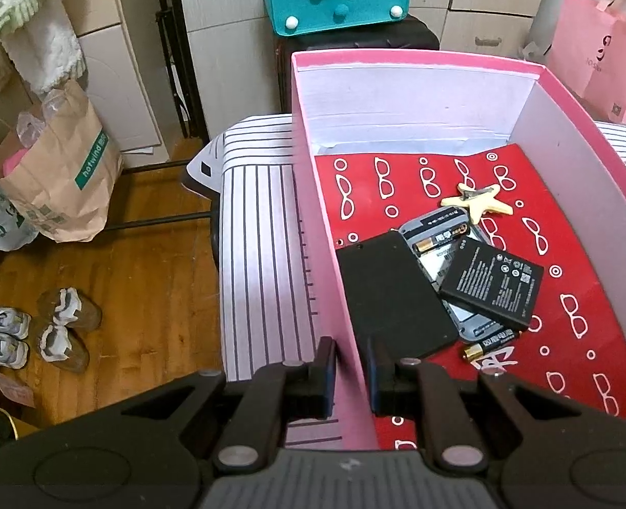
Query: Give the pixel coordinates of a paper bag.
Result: (x=61, y=170)
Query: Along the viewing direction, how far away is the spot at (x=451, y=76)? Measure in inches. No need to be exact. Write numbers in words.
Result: ten inches
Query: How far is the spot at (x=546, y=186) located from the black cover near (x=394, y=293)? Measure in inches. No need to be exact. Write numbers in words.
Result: seven inches
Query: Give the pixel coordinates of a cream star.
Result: (x=478, y=199)
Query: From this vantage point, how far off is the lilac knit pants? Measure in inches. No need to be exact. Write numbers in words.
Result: no lilac knit pants in view
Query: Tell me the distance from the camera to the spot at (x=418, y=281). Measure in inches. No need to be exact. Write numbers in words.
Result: nine inches
